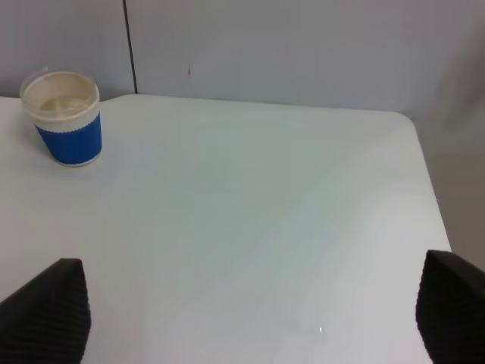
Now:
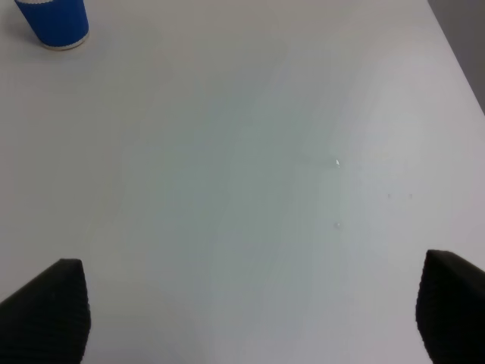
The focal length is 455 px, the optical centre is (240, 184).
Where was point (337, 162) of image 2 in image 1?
[325, 337]
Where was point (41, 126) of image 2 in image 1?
[42, 254]
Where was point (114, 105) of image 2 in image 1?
[116, 238]
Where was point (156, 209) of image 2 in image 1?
out of view
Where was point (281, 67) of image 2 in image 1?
[282, 215]
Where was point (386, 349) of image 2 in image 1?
out of view
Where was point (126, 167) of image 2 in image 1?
[120, 315]
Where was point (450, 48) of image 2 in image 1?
[443, 218]
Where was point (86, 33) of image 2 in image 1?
[98, 153]
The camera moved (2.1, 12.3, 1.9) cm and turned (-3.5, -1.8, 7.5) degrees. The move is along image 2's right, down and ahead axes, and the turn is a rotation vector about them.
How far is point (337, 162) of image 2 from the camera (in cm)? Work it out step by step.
Same point in image 1: (325, 337)
Lens distortion: small
Corrected for the turn = (325, 337) rotated by (3.5, 1.8, -7.5) degrees = (356, 295)
Disparity in y = 295 − 162 = 133 px
Pixels from centre = 295 − 184 = 111 px
Depth = (focal length × move down − pixels from centre × move ahead) / disparity = (455 × 12.3 − 111 × 1.9) / 133 = (5596.5 − 210.9) / 133 = 5385.6 / 133 = 40.5 cm
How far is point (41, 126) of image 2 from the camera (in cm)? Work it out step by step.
Same point in image 1: (42, 254)
Lens distortion: small
Corrected for the turn = (42, 254) rotated by (3.5, 1.8, -7.5) degrees = (69, 249)
Disparity in y = 249 − 126 = 123 px
Pixels from centre = 249 − 184 = 65 px
Depth = (focal length × move down − pixels from centre × move ahead) / disparity = (455 × 12.3 − 65 × 1.9) / 123 = (5596.5 − 123.5) / 123 = 5473 / 123 = 44.5 cm
